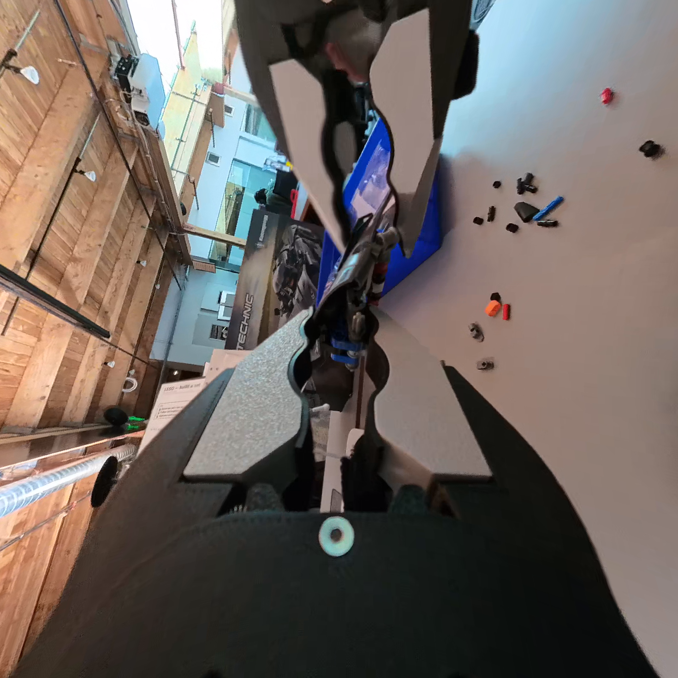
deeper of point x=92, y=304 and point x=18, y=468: point x=92, y=304
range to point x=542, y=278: 246 millimetres
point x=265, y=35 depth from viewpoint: 123 millimetres
